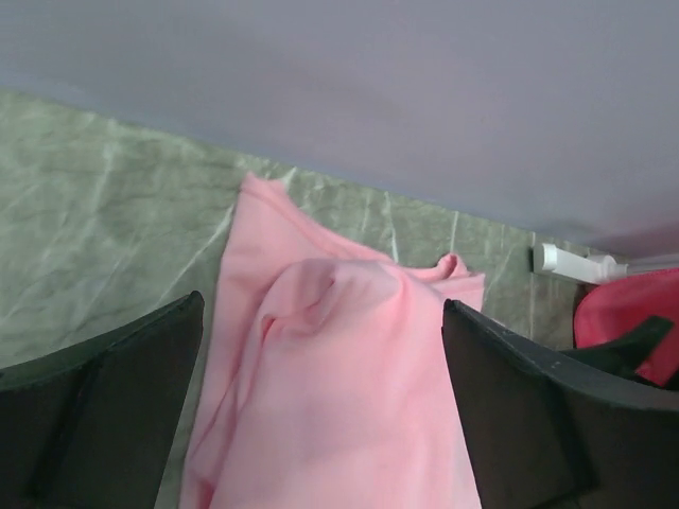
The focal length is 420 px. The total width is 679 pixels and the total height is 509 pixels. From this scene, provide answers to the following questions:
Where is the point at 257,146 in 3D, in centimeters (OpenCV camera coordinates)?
(-4.8, -6.6, 24.9)

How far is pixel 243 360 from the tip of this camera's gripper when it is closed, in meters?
0.096

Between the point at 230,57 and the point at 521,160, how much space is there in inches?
8.37

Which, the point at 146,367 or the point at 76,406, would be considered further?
the point at 146,367

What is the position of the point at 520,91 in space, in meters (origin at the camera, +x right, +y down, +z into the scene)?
(0.094, -0.086, 0.213)

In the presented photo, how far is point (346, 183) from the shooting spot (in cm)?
29.8

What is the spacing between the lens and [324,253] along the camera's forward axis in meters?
0.265

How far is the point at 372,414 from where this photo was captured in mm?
263

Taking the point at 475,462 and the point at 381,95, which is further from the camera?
the point at 381,95

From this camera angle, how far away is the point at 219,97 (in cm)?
20.4

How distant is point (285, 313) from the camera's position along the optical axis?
0.228 metres

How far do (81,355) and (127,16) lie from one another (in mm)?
130

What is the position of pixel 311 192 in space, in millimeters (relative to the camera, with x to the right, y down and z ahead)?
(-18, -43, 276)

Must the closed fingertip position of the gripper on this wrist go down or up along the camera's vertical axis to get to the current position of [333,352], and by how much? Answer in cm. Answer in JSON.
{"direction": "down", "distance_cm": 4.0}

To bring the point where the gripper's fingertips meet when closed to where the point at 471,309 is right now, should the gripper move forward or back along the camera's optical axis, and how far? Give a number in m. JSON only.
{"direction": "back", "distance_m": 0.018}

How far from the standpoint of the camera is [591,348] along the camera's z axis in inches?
13.45

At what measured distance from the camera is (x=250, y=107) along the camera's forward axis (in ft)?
0.701

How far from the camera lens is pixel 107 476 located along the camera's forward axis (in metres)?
0.089

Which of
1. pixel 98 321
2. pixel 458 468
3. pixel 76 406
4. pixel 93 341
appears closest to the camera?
pixel 76 406

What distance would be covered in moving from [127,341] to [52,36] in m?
0.138

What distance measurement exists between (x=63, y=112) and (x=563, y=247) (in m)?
0.526

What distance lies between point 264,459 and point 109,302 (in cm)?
11.6

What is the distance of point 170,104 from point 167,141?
2.1 centimetres

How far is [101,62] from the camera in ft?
0.575

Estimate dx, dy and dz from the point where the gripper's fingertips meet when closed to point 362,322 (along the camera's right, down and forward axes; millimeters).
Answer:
(21, 23, 107)

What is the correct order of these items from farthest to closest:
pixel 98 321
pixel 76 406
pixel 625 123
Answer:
pixel 625 123 > pixel 98 321 > pixel 76 406

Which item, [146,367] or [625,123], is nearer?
[146,367]
